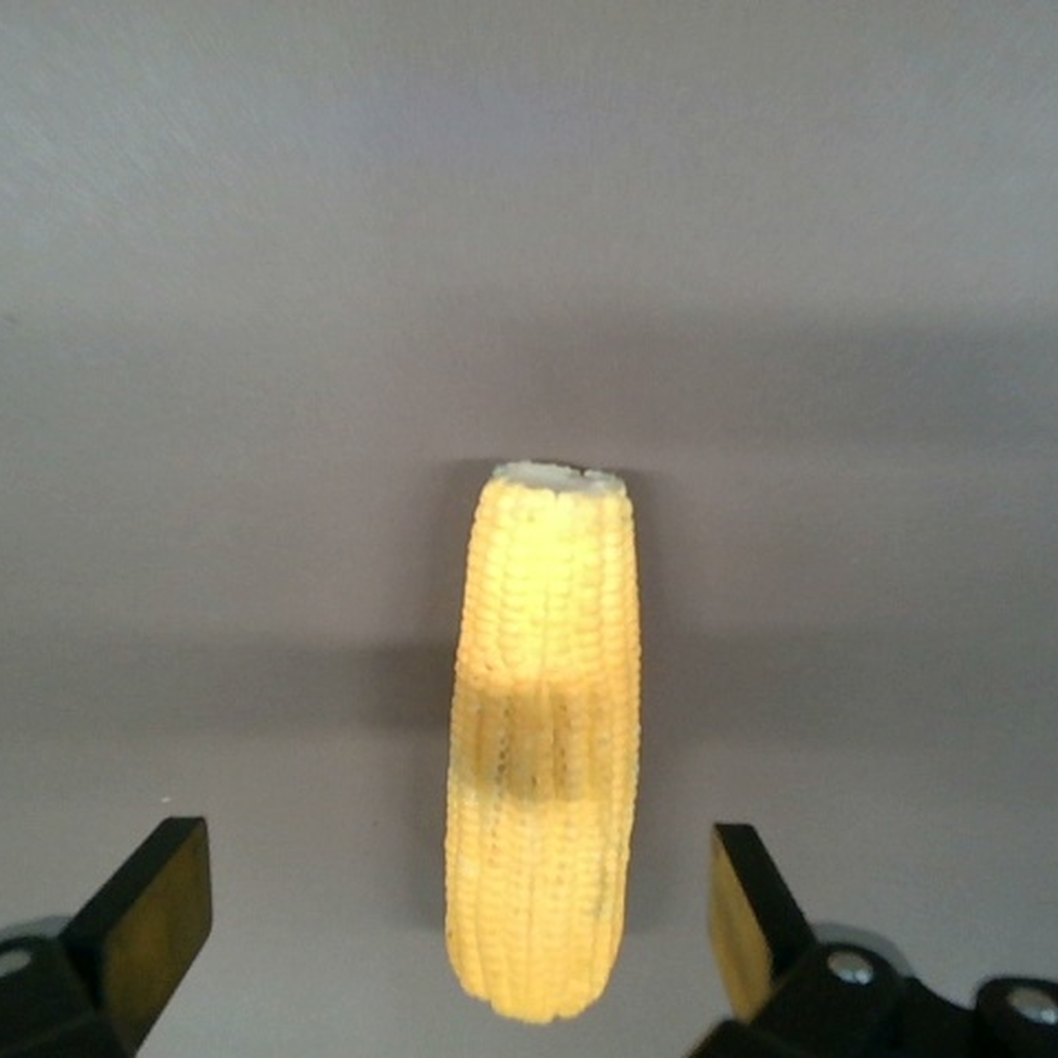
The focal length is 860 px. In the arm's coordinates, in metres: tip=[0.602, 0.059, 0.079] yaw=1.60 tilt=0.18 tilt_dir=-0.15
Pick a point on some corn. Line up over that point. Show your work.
Corn: pixel (545, 717)
Going straight down, the gripper lands at: (481, 733)
Offset right in the picture ~ 0.015 m
Offset up in the picture ~ 0.006 m
Picture right, in the arm's axes = (cos(yaw), sin(yaw)) = (cos(1.60), sin(1.60)) = (-0.029, 1.000)
Picture up, in the arm's axes = (-sin(yaw), cos(yaw)) = (-1.000, -0.029)
Move = offset right * picture right + offset up * picture up = 0.015 * (-0.029, 1.000) + 0.006 * (-1.000, -0.029) = (-0.006, 0.015) m
Goal = tip + move = (0.602, 0.059) + (-0.006, 0.015) = (0.596, 0.074) m
Length of the move = sqrt((-0.006)**2 + 0.015**2) = 0.016 m
Lined up before moving (within 0.02 m)? 0.016 < 0.02, so yes
